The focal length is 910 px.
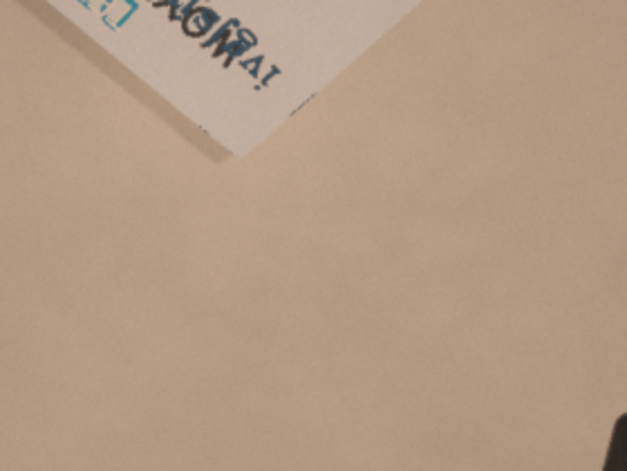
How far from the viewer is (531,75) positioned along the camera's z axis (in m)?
0.349

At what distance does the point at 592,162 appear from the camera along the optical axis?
37.4 cm

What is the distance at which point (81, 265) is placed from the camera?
0.397 m

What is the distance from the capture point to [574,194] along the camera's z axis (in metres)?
0.383
